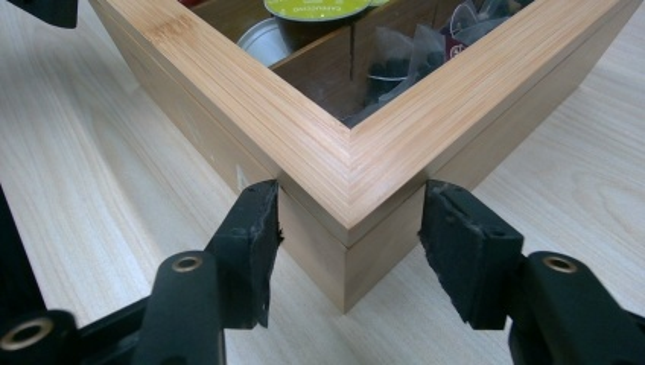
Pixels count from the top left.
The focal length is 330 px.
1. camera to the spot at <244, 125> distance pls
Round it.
About 9 centimetres.
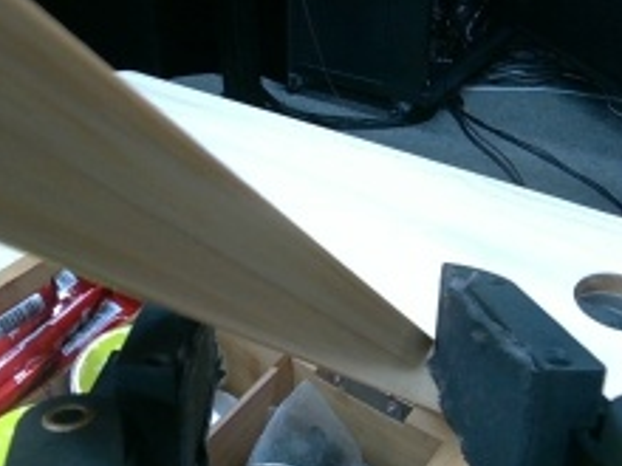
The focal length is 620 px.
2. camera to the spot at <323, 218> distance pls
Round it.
About 44 centimetres.
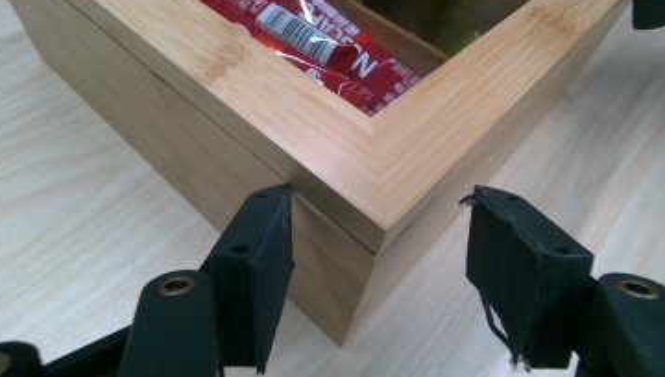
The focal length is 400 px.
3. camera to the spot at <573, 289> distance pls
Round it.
About 6 centimetres.
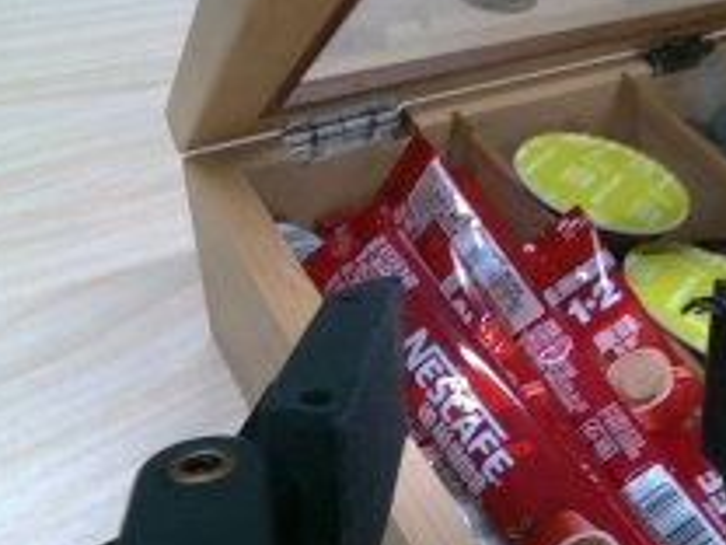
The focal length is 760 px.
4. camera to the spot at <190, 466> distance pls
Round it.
About 7 centimetres.
